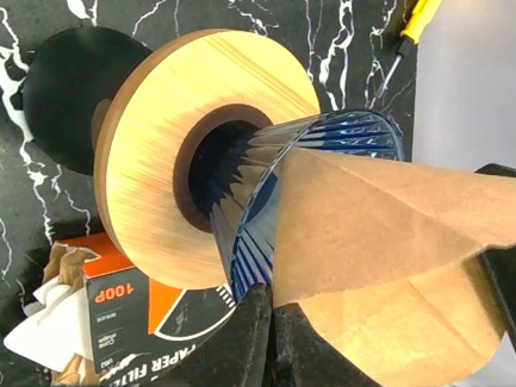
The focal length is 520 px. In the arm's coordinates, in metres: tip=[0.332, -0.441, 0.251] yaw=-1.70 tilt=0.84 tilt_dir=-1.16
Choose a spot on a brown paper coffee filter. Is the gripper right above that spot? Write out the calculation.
Brown paper coffee filter: at (387, 223)
Where the gripper would land: (122, 204)
Offset right in the picture ≈ 0.023 m
Offset up in the picture ≈ 0.022 m (as if seen from straight overhead; perspective puts the point's pixel below the landing spot)
Picture right, in the arm's axes = (cos(yaw), sin(yaw)) = (cos(-1.70), sin(-1.70)) = (-0.129, -0.992)
Picture up, in the arm's axes = (-sin(yaw), cos(yaw)) = (0.992, -0.129)
Move = offset right · picture right + offset up · picture up = 0.023 · (-0.129, -0.992) + 0.022 · (0.992, -0.129) = (0.019, -0.026) m
Target = tip + move = (0.332, -0.441) + (0.019, -0.026) = (0.351, -0.467) m
Distance to move = √(0.019² + (-0.026)²) = 0.032 m
Lined up (within 0.02 m)? 0.032 ≥ 0.02, so no
